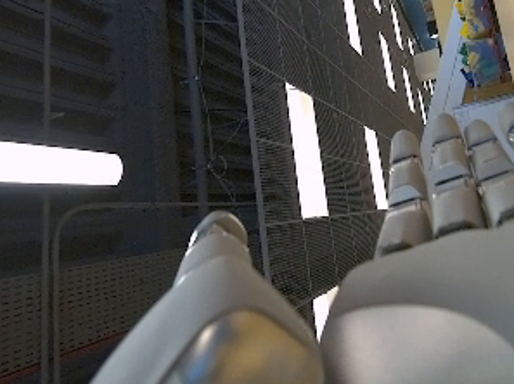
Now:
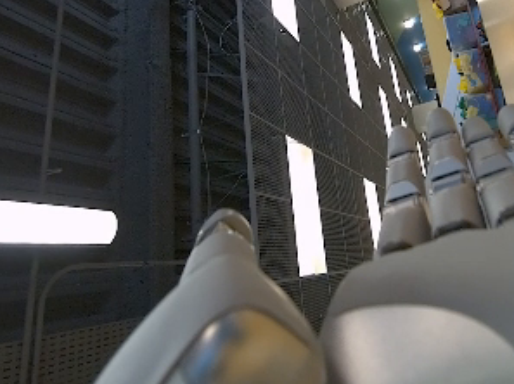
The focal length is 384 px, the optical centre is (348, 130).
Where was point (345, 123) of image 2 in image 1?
[345, 71]
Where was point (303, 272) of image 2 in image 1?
[305, 214]
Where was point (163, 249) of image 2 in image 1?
[169, 192]
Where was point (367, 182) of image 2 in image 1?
[368, 130]
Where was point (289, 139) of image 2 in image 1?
[290, 86]
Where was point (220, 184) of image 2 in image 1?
[222, 132]
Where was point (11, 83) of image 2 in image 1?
[6, 30]
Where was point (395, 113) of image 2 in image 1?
[396, 58]
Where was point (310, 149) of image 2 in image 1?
[310, 97]
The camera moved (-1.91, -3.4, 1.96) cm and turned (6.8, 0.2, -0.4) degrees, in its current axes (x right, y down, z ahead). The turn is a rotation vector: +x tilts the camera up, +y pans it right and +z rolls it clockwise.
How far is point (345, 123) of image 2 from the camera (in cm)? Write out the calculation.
In image 1: (345, 71)
Lens distortion: small, but non-square pixels can throw off triangulation
Depth by eye ~ 437.9 cm
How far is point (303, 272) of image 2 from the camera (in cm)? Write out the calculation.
In image 1: (305, 214)
Lens distortion: small, but non-square pixels can throw off triangulation
Depth by eye ~ 330.4 cm
